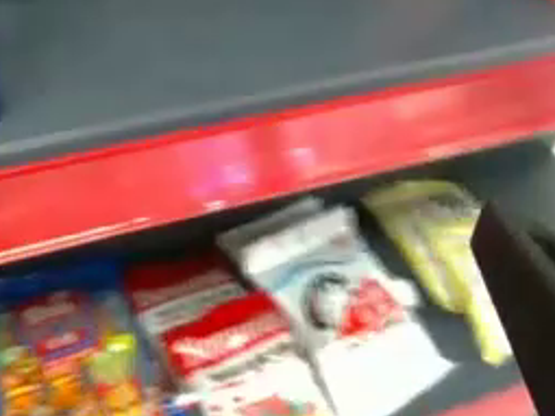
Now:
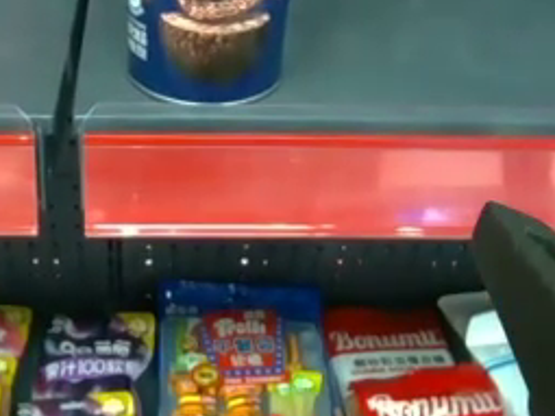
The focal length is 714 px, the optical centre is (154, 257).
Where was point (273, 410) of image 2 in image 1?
[95, 380]
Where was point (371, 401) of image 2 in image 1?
[175, 347]
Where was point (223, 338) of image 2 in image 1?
[35, 326]
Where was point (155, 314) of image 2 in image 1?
out of view
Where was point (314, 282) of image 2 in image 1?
[107, 250]
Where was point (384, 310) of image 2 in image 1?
[173, 260]
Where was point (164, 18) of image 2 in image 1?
out of view
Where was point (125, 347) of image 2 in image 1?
out of view
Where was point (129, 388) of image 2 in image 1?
out of view
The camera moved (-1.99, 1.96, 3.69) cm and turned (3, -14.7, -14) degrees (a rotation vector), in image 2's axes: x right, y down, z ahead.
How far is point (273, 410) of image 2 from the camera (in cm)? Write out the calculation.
Same point in image 1: (95, 380)
Lens distortion: small
Without the rotation = (95, 380) rotated by (-3, 14.7, 14) degrees = (245, 424)
Parallax in x = 245 - 273 = -28 px
Pixels from centre = 245 - 154 = 91 px
Depth = (focal length * move right - pixels from centre * move ahead) / parallax = (714 * (-1.99) - 91 * 3.69) / (-28) = (-1420.86 - 335.79) / (-28) = -1756.65 / (-28) = 62.7 cm
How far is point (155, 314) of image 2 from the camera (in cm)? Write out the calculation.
Same point in image 1: out of view, so can't triangulate
Depth: about 72.7 cm
